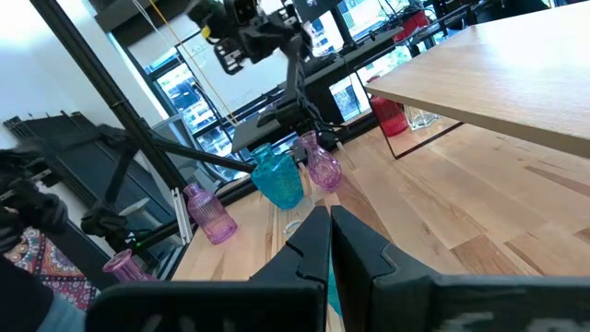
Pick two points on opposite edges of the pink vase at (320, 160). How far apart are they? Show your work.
Physical size ≈ 5.2 cm
Edges: (308, 170), (329, 153)
Size in the image = √((329 − 308)² + (170 − 153)²) = 27 px
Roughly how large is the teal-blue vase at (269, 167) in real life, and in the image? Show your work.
Physical size ≈ 13.1 cm
Edges: (254, 149), (299, 200)
Size in the image = √((299 − 254)² + (200 − 149)²) = 68 px
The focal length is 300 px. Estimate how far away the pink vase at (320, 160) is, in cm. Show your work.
Distance = focal length × physical size / size in the image = 300 × 5.2 / 27 = 57.8 cm
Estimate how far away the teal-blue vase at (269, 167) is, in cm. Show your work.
Distance = focal length × physical size / size in the image = 300 × 13.1 / 68 = 57.8 cm
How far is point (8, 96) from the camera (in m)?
2.392
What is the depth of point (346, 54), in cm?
115.1
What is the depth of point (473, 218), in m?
0.331
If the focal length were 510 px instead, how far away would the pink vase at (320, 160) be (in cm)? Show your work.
Distance = focal length × physical size / size in the image = 510 × 5.2 / 27 = 98.2 cm
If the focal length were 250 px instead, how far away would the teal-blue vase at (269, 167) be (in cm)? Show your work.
Distance = focal length × physical size / size in the image = 250 × 13.1 / 68 = 48.2 cm
